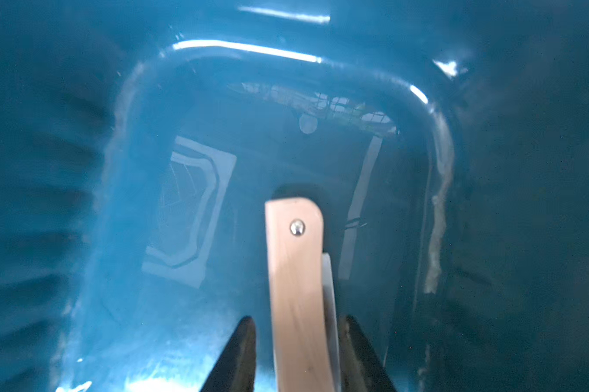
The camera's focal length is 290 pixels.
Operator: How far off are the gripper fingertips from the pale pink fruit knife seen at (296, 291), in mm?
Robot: 17 millimetres
